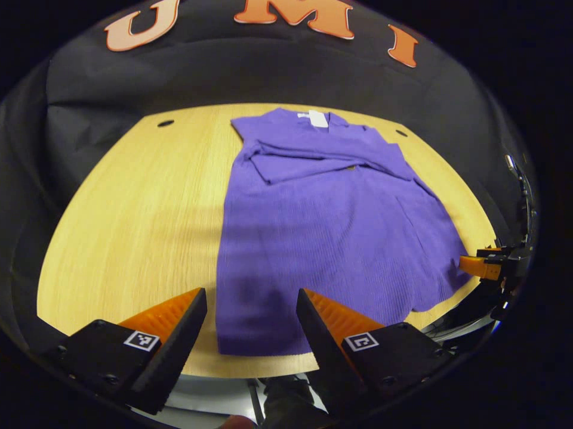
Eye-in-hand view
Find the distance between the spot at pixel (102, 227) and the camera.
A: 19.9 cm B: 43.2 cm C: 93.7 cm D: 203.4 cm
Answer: A
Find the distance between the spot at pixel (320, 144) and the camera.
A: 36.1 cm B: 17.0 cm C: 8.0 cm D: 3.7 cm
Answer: A
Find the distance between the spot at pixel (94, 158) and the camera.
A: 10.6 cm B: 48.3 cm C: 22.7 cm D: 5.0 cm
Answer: B
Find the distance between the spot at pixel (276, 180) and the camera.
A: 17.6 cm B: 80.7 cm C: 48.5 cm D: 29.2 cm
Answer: D
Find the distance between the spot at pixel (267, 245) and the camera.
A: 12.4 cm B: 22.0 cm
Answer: B
